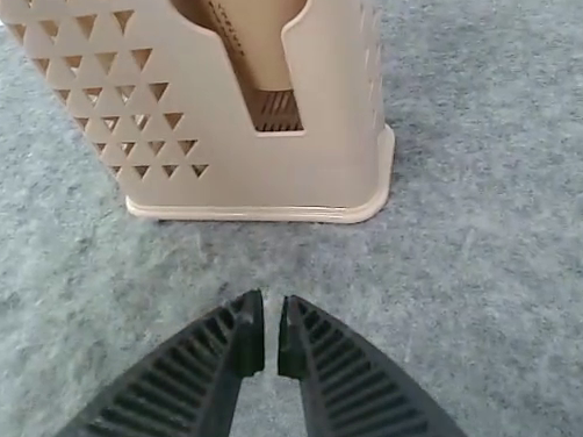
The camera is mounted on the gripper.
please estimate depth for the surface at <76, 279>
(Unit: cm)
26.7 cm

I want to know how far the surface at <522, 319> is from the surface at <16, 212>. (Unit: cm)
27.4 cm

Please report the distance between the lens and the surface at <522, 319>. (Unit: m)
0.205 m

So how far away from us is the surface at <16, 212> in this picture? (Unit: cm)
30.8 cm

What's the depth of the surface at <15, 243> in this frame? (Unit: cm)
29.2 cm

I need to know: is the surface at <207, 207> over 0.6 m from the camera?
no

